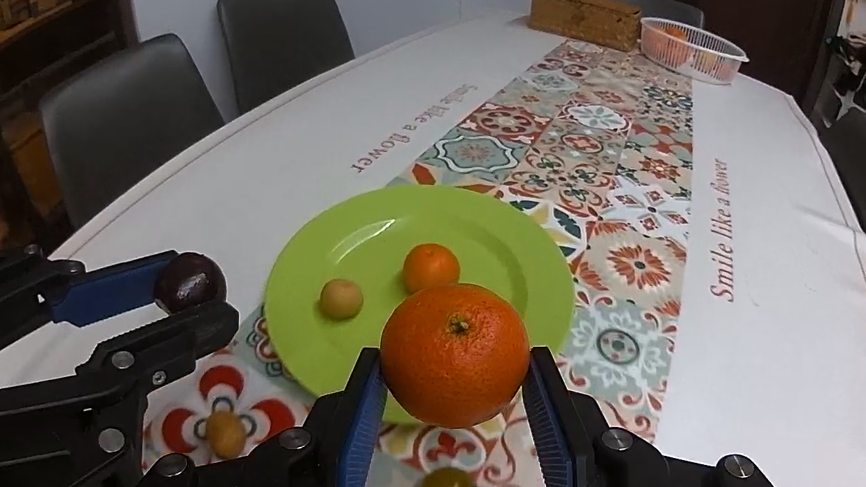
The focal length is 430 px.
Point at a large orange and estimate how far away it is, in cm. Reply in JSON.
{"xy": [454, 346], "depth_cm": 10.3}
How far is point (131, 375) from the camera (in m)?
0.084
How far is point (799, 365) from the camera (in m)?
0.254
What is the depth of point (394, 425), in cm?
23.4
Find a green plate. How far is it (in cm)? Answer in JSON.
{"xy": [362, 240], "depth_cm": 34.1}
